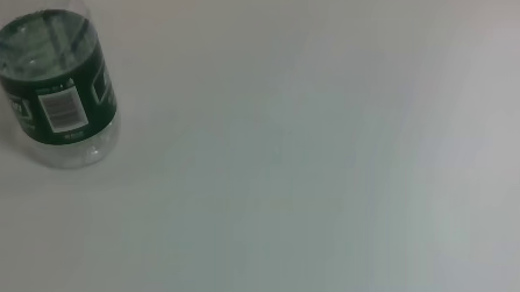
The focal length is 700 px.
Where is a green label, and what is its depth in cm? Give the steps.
Location: (45, 55)
Endpoints: (7, 96), (102, 59)
Apparent size = √((102 − 7)² + (96 − 59)²) = 102 px
Actual size ≈ 5.6 cm
Depth = focal length × actual size / apparent size = 700 × 5.6 / 102 = 38.4 cm
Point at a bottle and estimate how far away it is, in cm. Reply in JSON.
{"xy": [35, 30], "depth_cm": 35.9}
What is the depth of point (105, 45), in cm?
50.6
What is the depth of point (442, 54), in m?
0.497
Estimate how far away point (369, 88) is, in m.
0.477
